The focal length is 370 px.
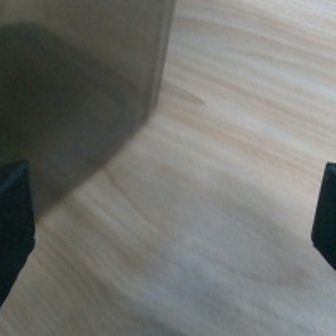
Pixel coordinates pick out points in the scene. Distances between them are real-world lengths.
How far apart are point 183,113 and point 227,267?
79mm

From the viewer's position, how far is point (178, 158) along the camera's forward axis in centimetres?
16.5

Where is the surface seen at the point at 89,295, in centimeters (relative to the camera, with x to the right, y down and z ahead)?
(-2.8, 4.5, 12.7)

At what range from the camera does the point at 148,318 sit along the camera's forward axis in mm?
124

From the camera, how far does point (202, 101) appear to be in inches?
7.36

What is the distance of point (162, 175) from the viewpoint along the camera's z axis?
159mm

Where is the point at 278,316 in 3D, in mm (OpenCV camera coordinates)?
(37, 51, 128)

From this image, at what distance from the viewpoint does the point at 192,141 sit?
17.1 cm

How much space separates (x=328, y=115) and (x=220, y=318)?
11.5cm

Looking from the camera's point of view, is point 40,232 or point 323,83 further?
point 323,83

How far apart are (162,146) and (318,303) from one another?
8.7cm

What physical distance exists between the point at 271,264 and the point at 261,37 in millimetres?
141

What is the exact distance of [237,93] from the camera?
0.628ft

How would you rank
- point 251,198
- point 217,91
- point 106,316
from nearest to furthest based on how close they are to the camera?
point 106,316 → point 251,198 → point 217,91

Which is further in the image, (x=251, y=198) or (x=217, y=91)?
(x=217, y=91)

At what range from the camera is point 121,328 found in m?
0.12

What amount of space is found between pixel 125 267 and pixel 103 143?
0.06 m

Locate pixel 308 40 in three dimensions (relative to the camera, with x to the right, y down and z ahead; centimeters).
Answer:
(8.2, -7.5, 22.2)

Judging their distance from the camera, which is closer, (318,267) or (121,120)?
(318,267)

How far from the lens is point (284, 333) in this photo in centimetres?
12.5

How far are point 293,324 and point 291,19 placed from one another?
7.28 inches

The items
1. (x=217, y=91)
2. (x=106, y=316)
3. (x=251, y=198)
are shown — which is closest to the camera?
(x=106, y=316)

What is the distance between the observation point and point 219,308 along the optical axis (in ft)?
0.42
